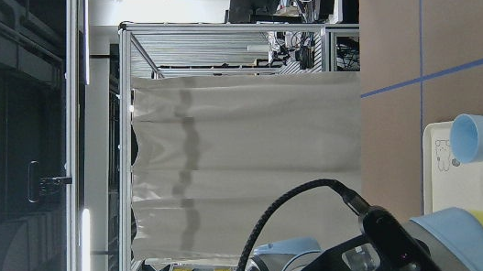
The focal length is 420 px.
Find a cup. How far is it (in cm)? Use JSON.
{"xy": [477, 136], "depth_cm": 61.3}
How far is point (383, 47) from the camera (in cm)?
116.9
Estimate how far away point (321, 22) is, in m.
2.116
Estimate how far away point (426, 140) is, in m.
0.929
